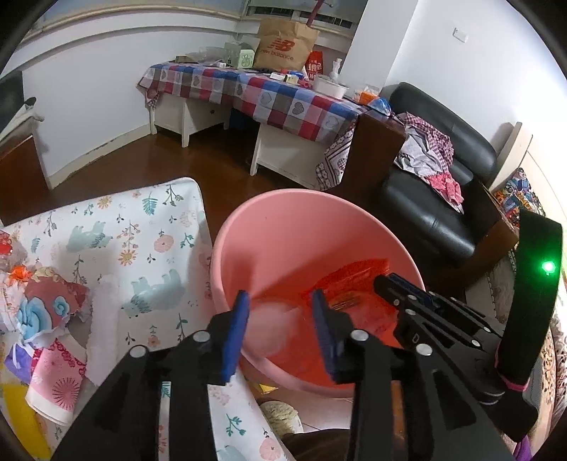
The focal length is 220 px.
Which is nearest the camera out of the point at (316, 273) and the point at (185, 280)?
The point at (185, 280).

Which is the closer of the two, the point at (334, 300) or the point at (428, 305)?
It looks like the point at (428, 305) is nearer.

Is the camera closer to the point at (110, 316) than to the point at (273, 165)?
Yes

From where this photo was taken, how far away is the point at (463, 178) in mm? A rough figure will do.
About 887 millimetres from the camera.

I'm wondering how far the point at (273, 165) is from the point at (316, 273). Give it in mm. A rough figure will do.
Roughly 864 millimetres.

